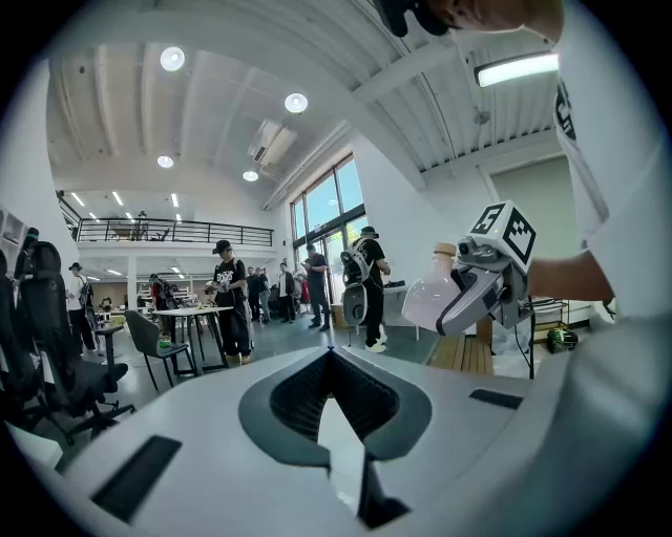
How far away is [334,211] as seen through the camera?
441.5cm

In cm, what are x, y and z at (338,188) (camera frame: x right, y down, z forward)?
(15.9, -231.9, 425.0)

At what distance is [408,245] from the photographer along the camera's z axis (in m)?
2.666

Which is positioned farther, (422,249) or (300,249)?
(300,249)

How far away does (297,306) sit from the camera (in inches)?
187.83

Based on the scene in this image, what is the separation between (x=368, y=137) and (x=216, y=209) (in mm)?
5872

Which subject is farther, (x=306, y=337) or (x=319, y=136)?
(x=319, y=136)

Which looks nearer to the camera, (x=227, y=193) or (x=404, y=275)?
(x=404, y=275)

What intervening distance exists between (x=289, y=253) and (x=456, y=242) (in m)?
4.998

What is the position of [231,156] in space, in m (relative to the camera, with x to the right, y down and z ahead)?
(-3.477, -3.848, 4.187)

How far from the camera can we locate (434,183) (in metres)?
2.239

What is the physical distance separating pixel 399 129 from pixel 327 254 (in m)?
3.617

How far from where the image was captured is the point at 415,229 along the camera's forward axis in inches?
101.24

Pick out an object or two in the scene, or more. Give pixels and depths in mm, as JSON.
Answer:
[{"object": "bottle", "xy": [431, 294], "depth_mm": 170}]

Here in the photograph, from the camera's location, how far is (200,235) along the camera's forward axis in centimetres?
451.6

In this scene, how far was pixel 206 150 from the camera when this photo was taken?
11.784ft

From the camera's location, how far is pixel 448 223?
2.153 meters

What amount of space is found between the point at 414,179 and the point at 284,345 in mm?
3438
